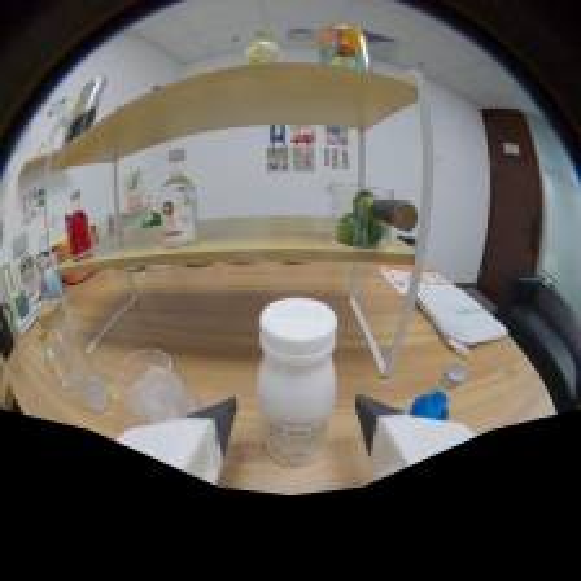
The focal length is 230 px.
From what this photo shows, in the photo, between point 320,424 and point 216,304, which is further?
point 216,304

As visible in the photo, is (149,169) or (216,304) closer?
(216,304)

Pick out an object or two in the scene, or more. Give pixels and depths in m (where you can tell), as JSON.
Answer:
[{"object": "clear glass cup", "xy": [159, 390]}, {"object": "white plastic bottle", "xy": [296, 382], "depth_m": 0.103}, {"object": "labelled bottle", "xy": [177, 208], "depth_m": 0.181}, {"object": "two-tier white-framed shelf", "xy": [260, 247], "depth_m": 0.187}, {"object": "white cloth", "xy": [457, 315], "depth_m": 0.339}, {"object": "wooden table", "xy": [234, 325], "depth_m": 0.362}]

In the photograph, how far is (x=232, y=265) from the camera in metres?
0.612

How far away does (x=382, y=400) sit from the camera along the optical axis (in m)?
0.223

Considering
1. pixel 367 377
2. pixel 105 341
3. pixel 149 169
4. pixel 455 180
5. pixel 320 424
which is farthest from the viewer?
pixel 455 180

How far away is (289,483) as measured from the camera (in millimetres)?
142

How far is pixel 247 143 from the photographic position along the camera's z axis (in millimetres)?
1638

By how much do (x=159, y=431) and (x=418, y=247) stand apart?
22.4 cm

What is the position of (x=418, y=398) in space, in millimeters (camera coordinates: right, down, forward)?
(115, 95, 163)

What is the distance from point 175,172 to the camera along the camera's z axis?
0.577 ft

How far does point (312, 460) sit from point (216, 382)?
14.9cm

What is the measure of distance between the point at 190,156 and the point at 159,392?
216.6cm

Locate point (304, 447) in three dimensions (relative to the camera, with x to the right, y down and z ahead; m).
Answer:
(0.010, 0.110, 0.133)

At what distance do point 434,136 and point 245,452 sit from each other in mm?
2672

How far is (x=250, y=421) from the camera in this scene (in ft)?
0.672

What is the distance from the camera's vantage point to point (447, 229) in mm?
1965

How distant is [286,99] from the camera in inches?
7.10
